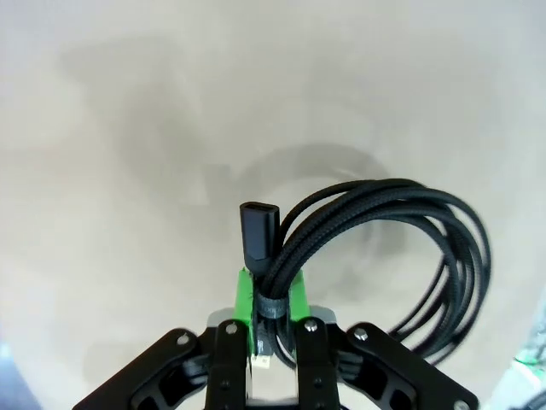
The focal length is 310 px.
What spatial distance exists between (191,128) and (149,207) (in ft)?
0.19

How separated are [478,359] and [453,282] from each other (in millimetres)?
200

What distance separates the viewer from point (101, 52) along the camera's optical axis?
0.497ft

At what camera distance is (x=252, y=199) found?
186mm

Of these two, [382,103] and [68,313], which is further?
[68,313]

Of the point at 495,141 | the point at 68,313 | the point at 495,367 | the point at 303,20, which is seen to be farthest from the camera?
the point at 495,367

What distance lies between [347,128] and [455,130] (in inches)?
2.99

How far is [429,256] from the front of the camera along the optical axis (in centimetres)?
20.3

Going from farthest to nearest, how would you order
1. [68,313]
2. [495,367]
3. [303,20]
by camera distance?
[495,367] > [68,313] > [303,20]

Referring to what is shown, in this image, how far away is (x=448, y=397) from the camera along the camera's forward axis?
0.07 metres

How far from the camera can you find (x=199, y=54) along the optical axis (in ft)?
0.51

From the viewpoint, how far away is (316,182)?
0.18 m

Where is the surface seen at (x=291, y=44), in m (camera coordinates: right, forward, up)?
(0.011, 0.156, 0.093)

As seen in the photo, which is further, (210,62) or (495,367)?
(495,367)

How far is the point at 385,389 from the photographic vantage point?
0.09 metres

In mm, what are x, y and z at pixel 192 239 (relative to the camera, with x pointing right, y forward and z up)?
(-51, 194, -18)

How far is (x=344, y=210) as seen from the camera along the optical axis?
4.89 inches

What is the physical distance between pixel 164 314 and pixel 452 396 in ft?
0.65

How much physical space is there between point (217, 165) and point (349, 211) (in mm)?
88

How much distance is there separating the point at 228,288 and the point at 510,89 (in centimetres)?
25.0

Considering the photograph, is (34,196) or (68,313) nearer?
(34,196)

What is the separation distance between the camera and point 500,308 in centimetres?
22.6

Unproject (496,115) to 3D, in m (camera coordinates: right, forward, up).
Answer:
(0.158, 0.170, 0.067)
